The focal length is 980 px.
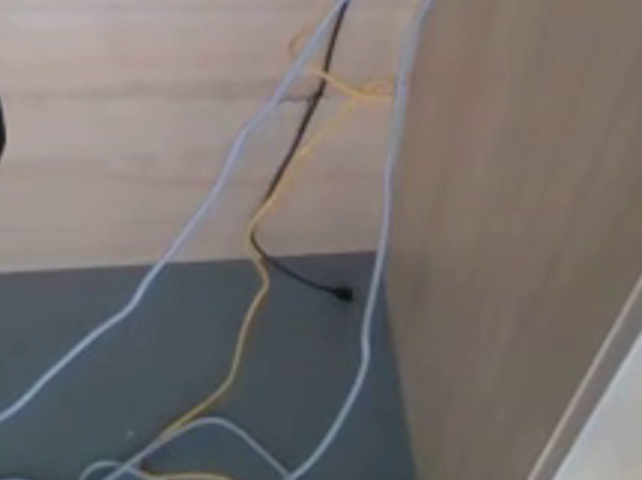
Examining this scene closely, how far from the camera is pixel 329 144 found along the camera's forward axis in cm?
111.8

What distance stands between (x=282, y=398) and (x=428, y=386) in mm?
206

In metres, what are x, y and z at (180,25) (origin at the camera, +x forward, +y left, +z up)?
(0.966, 0.135, 0.209)

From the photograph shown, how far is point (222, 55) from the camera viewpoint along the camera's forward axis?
3.280ft

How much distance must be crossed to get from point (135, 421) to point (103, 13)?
47.5 centimetres

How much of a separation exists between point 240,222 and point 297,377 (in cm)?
19.6

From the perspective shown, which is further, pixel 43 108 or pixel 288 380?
pixel 288 380

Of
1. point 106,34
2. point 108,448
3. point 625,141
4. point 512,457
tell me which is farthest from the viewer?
point 108,448

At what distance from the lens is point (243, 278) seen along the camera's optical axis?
1269 millimetres

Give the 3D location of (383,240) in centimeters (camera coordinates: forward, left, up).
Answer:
(124.3, -8.0, -0.1)

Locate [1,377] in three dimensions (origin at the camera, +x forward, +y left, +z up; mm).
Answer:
(1190, 371, -160)

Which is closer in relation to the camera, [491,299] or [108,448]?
[491,299]

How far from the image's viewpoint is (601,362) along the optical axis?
0.59 m

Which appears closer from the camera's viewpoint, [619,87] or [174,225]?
[619,87]

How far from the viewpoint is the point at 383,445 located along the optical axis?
115.9cm

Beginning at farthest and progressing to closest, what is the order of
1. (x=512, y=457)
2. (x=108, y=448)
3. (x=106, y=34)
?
(x=108, y=448) → (x=106, y=34) → (x=512, y=457)

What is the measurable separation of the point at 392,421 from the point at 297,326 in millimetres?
163

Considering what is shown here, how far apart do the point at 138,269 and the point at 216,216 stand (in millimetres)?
140

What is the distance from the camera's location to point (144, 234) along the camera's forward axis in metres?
1.23

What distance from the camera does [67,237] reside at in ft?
4.00

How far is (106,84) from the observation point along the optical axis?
102.2 cm

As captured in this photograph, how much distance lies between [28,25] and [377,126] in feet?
1.26

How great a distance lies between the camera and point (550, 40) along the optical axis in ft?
2.13
